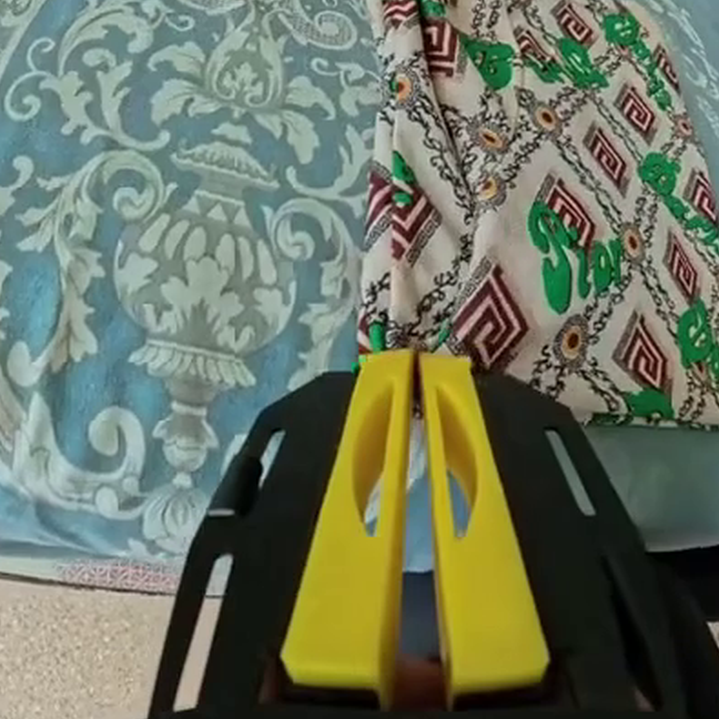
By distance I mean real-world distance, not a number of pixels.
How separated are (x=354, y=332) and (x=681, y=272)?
0.773ft

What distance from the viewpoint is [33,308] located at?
0.561 ft

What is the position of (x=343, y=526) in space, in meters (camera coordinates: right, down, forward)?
(-0.003, 0.027, 0.079)

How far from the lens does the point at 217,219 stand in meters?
0.21

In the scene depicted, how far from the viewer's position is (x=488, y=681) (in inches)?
2.28

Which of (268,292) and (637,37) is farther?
(637,37)

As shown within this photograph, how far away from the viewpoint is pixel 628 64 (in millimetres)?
354

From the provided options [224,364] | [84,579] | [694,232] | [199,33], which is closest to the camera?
[224,364]

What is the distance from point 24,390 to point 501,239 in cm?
20.6

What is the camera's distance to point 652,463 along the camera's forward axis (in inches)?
10.57

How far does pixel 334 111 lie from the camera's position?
246 millimetres

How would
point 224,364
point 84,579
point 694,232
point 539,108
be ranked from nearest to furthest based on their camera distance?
point 224,364
point 539,108
point 694,232
point 84,579

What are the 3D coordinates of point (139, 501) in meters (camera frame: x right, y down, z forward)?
(-0.081, 0.050, 0.173)

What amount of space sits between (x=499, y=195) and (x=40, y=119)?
21.5 cm

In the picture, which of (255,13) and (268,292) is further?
(255,13)

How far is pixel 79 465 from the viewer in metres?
0.16

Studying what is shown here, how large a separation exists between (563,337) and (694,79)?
18.42 inches

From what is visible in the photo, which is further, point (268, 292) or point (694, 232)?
point (694, 232)

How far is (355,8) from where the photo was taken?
27.6cm

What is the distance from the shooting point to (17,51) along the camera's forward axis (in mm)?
191

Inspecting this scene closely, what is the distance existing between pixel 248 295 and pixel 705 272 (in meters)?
0.31

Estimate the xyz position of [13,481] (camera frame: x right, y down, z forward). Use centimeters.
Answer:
(-12.4, 4.2, 15.7)

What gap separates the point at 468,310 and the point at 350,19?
0.20m
